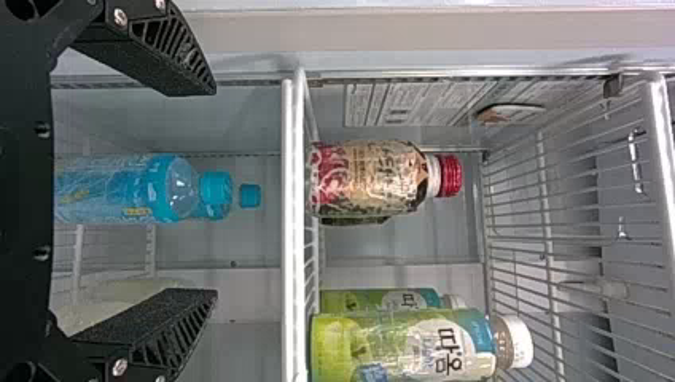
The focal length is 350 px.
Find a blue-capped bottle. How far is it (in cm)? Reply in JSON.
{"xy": [144, 188], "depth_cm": 29.6}
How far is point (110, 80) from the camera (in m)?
0.295
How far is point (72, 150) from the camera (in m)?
0.406
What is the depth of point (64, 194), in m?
0.305
